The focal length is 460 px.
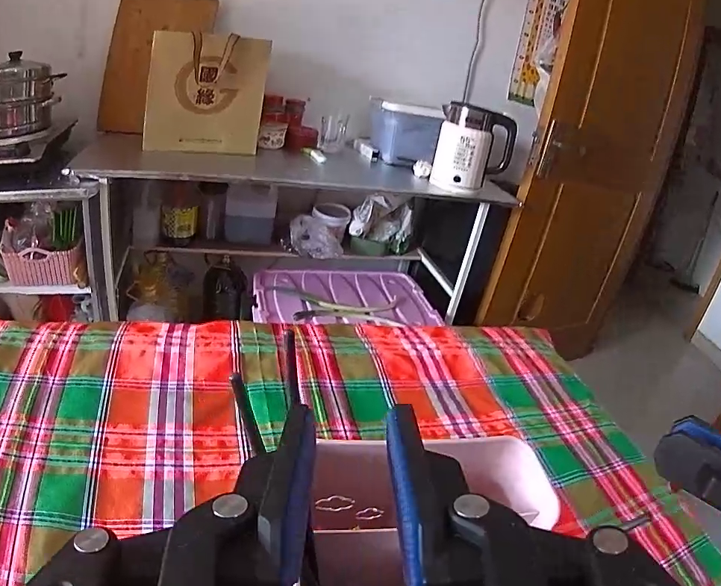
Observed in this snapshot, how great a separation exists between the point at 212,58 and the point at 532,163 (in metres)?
0.94

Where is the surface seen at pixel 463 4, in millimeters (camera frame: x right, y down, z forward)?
(359, -1004, 1344)

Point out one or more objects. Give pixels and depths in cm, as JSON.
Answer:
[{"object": "wooden door", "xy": [607, 97], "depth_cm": 120.9}, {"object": "paper bag", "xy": [207, 91], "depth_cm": 104.6}, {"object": "purple bin", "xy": [346, 295], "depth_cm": 141.1}, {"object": "table stand metal shelves", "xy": [285, 172], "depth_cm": 110.4}, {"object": "kettle", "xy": [469, 145], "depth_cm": 113.9}, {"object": "plaid tablecloth", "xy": [99, 449], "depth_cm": 34.3}]

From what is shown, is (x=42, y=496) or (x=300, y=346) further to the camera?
(x=300, y=346)

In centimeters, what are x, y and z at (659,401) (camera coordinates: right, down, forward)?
(141.6, 50.6, 179.7)

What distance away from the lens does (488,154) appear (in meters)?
1.17

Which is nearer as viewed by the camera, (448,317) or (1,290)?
(1,290)

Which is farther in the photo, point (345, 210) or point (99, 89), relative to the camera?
point (345, 210)

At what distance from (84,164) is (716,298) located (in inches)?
125.71

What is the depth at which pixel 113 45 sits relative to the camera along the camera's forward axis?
107.8cm

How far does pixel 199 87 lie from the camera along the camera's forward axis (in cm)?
103.3

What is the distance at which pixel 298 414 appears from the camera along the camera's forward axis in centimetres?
11.4

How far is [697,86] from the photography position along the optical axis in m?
2.35

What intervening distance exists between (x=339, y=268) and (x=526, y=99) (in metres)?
0.98

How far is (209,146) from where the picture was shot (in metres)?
1.12

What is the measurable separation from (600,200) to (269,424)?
57.38 inches

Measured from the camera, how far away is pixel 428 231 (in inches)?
63.90

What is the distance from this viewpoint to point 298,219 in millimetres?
1470
